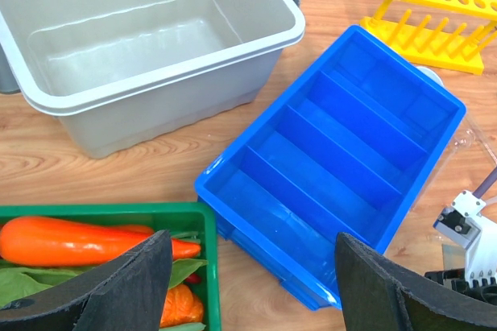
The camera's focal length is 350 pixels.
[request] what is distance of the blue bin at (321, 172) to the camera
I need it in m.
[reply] 0.479 m.
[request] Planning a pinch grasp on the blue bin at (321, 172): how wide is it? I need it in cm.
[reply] 19.6 cm.
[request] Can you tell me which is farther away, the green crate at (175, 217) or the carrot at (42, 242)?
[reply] The green crate.
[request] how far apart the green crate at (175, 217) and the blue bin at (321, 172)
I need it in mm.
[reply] 214 mm.
